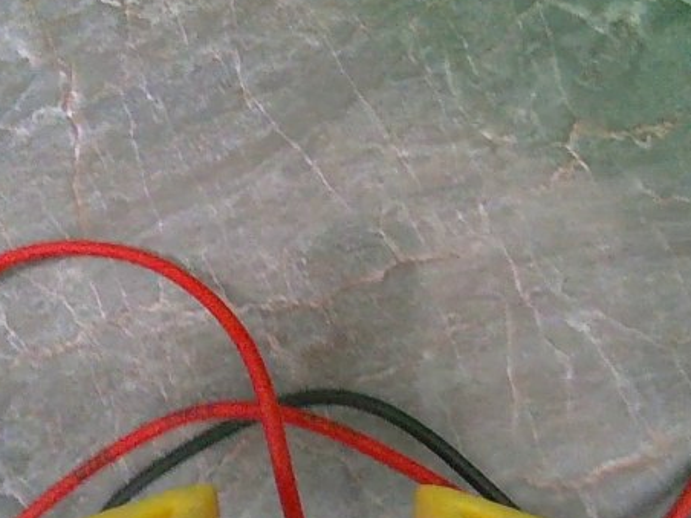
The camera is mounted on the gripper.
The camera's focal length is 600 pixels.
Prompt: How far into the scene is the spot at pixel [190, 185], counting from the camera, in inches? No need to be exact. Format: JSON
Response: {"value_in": 5}

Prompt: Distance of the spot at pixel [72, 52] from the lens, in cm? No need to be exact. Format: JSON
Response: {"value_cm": 13}

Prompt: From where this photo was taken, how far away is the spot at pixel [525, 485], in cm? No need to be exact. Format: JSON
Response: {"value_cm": 13}

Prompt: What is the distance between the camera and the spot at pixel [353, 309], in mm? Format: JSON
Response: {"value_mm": 129}

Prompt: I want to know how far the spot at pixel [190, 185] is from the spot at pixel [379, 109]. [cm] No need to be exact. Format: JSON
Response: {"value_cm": 4}

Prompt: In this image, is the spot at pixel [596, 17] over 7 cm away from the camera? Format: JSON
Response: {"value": true}

